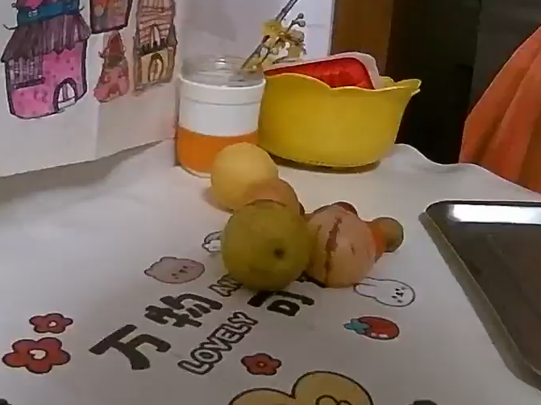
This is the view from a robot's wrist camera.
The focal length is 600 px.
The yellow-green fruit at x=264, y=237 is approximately 5.0 centimetres in width.
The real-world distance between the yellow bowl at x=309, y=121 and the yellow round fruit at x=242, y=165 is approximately 15.3 centimetres.
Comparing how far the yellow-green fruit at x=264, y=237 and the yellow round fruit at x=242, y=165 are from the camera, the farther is the yellow round fruit.
